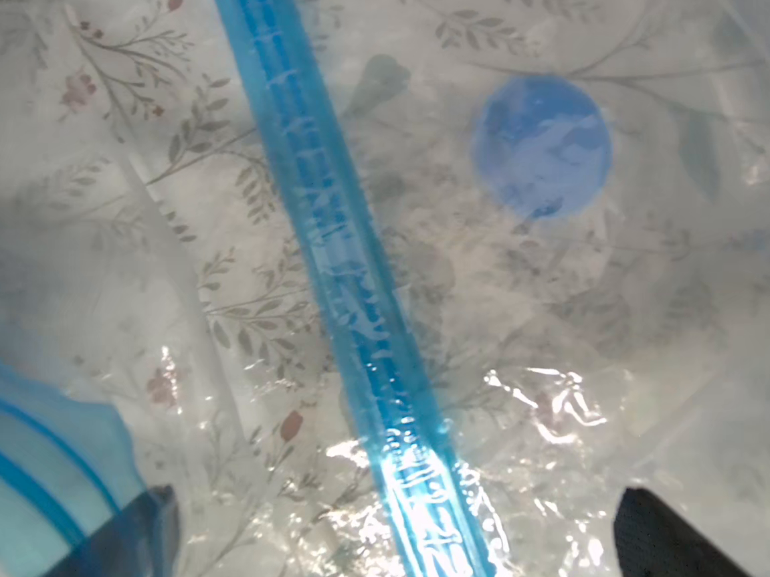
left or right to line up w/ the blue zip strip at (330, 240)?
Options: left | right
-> left
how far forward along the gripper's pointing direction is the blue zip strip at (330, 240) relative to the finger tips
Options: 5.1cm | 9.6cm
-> 9.6cm
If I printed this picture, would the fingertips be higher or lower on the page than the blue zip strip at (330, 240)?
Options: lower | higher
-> lower
